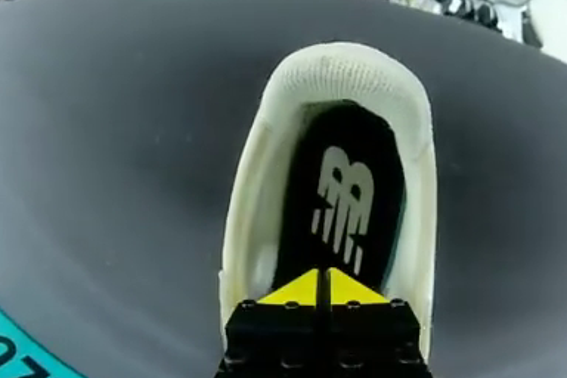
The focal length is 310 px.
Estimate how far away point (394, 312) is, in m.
0.082
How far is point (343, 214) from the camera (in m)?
0.134
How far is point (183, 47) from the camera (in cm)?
18.7
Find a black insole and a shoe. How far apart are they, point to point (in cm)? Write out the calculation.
Black insole: pixel (343, 205), depth ≈ 13.3 cm
Shoe: pixel (335, 174), depth ≈ 13.1 cm
Offset across the image ≈ 1.4 cm
Depth offset = 13.3 - 13.1 = 0.2 cm
Straight-line distance = √(offset across the image² + depth offset²) = √(1.4² + 0.2²) = 1.4 cm
